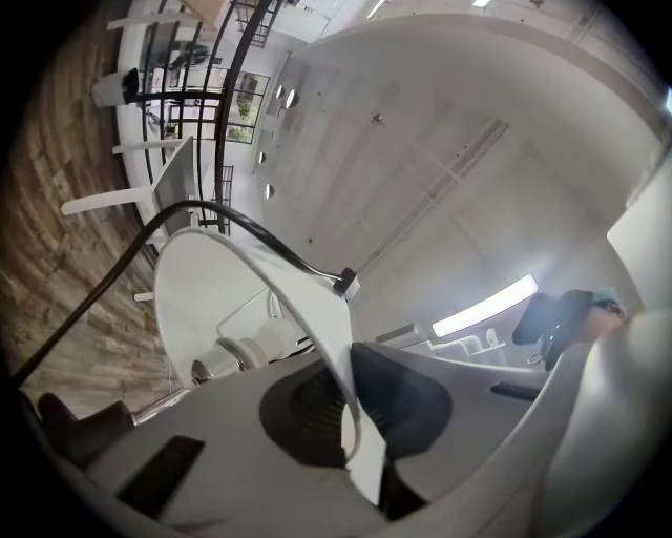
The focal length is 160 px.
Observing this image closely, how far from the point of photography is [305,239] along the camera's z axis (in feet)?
16.753

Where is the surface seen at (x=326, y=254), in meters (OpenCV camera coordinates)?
(-0.384, -0.337, 4.423)

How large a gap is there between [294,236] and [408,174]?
430.9 cm

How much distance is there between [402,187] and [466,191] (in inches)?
41.35

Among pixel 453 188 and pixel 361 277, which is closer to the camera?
pixel 453 188

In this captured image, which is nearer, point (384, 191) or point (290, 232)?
point (384, 191)

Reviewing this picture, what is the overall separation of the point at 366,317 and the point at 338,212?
257.6cm

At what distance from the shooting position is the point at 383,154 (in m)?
2.553

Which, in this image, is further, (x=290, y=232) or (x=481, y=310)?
(x=290, y=232)

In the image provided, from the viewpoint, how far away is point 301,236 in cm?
523.3

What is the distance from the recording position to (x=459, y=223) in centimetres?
175.9

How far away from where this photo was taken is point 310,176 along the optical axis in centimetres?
444.4

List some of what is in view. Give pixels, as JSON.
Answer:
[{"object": "white shade", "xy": [221, 294]}, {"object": "black cable", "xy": [126, 263]}]

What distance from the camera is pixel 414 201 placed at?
2.273m

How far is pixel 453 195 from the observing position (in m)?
1.768

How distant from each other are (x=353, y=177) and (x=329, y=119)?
80.14 inches

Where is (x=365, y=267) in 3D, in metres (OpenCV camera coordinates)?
(0.547, 0.014, 3.267)

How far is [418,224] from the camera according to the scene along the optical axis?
7.384 feet
